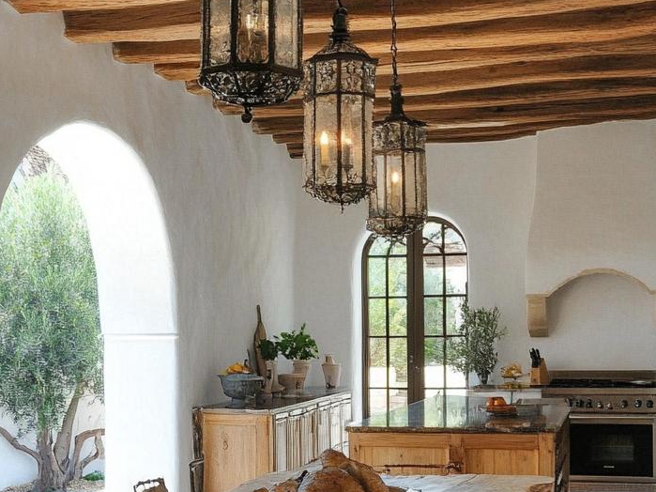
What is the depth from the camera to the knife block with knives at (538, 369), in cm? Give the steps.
Edge pixels: (537, 348), (537, 386)
Real span across the view ~ 33.7 cm
Apparent span = 386 - 348 = 38 px
Focal length ~ 1110 px
Depth = focal length * real span / apparent span = 1110 * 33.7 / 38 = 984.4 cm
